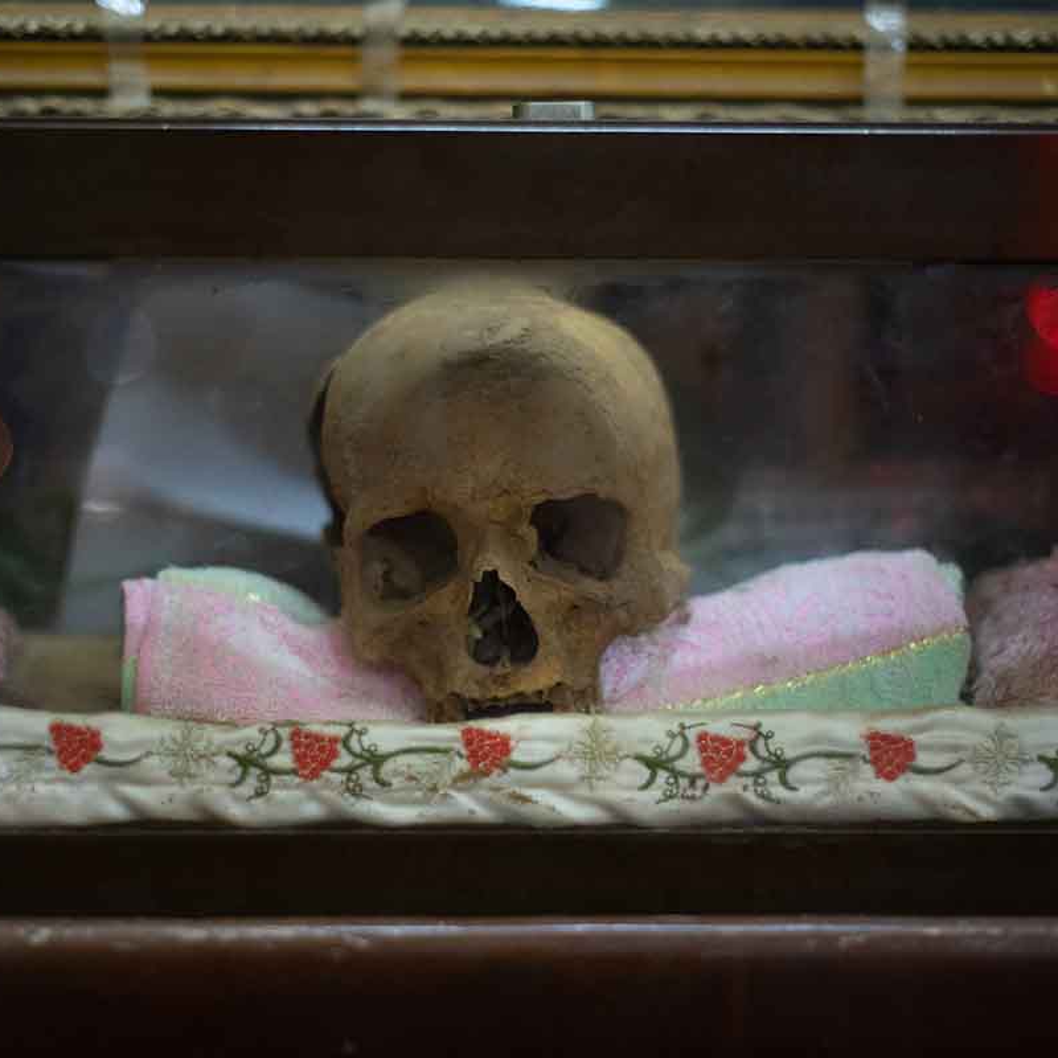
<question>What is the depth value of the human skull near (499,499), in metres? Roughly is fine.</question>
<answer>0.98</answer>
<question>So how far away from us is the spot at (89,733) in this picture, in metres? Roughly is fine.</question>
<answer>0.95</answer>
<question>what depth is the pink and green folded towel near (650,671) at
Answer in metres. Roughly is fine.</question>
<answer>1.03</answer>
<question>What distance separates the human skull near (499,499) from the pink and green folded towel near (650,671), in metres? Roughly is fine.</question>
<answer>0.11</answer>
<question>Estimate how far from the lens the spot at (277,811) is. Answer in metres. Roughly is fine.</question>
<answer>0.93</answer>
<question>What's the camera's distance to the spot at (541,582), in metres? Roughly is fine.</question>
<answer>1.00</answer>
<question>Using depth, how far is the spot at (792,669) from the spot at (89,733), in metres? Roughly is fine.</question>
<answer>0.30</answer>
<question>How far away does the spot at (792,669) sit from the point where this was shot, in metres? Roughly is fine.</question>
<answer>1.02</answer>
